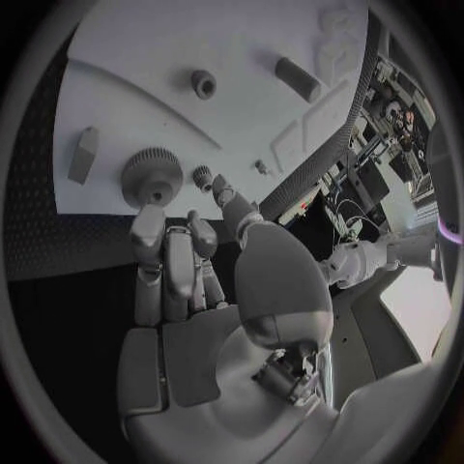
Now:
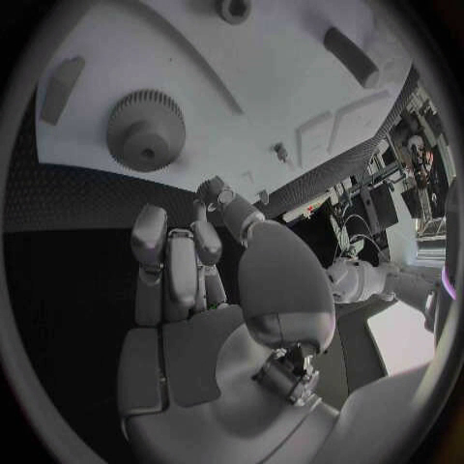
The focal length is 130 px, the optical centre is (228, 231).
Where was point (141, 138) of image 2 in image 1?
[151, 186]
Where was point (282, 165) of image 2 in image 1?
[265, 177]
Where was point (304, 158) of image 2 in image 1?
[284, 164]
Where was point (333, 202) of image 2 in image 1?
[325, 192]
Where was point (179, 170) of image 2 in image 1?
[181, 201]
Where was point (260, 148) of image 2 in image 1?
[243, 169]
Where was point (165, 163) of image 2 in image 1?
[170, 200]
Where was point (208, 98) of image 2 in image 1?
[196, 144]
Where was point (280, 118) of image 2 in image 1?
[255, 141]
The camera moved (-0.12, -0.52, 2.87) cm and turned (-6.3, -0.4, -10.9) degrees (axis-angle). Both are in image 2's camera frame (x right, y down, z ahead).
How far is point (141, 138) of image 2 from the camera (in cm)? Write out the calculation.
Match in image 1: (151, 186)
Lens distortion: too large to triangulate
Depth ~ 6.4 cm
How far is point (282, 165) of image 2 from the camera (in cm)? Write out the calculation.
Match in image 1: (265, 177)
Lens distortion: too large to triangulate
Depth ~ 20.6 cm
